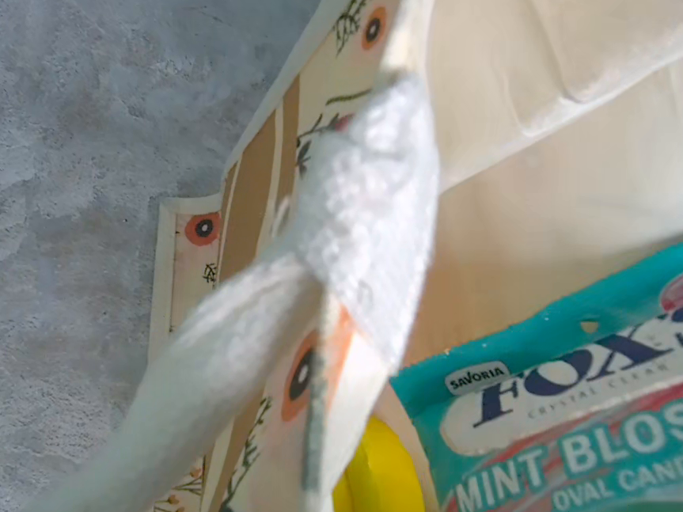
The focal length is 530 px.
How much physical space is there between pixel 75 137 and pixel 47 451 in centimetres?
18.2

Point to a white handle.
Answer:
(195,380)

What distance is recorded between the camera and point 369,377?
67 millimetres

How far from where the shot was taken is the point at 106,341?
0.30m

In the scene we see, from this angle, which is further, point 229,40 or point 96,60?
point 229,40

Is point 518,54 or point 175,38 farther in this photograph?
point 175,38

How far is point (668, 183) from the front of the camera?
0.475 feet

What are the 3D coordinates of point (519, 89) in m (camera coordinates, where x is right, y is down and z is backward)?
(0.043, -0.038, -0.137)

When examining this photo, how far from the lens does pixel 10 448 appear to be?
0.27 metres

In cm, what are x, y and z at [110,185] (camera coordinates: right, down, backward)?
(-15.1, -4.2, -33.3)

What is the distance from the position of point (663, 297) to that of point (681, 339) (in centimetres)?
1.2

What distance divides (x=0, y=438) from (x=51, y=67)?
22.0cm

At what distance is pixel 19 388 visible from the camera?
0.909 ft

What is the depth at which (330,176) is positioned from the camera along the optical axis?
6.5cm

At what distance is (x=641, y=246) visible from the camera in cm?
15.0

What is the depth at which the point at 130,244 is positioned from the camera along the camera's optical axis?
327 millimetres

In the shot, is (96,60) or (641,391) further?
(96,60)

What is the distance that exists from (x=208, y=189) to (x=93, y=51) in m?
0.12
